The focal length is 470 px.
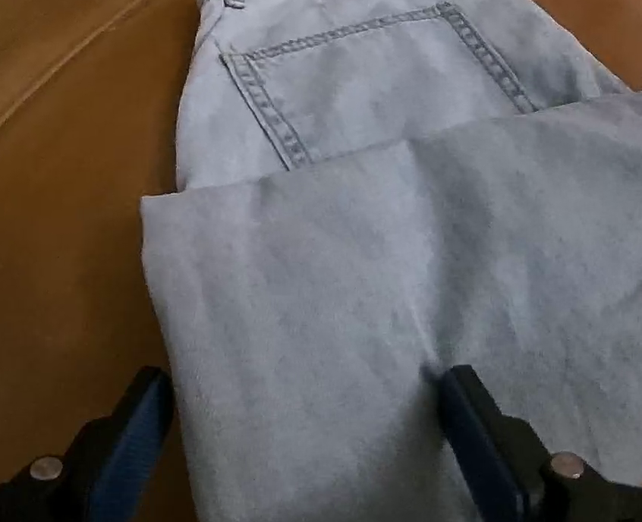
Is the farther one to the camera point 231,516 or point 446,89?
point 446,89

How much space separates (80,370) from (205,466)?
86mm

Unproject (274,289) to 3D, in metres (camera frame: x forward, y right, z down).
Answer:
(0.117, -0.012, 0.007)

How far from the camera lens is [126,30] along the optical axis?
0.28 meters

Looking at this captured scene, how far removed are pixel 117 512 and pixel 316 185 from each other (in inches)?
4.02

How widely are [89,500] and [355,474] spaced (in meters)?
0.06

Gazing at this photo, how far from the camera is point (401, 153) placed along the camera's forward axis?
0.14 m

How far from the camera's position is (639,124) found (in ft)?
0.47

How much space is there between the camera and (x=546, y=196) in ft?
0.43

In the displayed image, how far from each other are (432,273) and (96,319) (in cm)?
12.4

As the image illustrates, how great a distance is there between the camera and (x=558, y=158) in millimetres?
138

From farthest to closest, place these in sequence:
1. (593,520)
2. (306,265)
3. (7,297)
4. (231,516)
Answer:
(7,297) > (306,265) > (231,516) > (593,520)

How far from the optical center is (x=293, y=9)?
0.22 meters

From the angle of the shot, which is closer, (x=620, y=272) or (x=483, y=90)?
(x=620, y=272)

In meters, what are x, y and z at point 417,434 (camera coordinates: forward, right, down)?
(0.101, 0.022, 0.040)

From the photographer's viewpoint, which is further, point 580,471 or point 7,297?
point 7,297

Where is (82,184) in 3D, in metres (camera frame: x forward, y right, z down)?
(0.201, -0.114, -0.036)

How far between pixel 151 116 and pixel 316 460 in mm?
196

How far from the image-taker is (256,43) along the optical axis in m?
0.21

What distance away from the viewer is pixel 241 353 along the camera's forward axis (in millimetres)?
107

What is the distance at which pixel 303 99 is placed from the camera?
0.607 feet

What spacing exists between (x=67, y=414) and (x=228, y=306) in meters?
0.09

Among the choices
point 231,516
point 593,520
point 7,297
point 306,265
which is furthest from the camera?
point 7,297
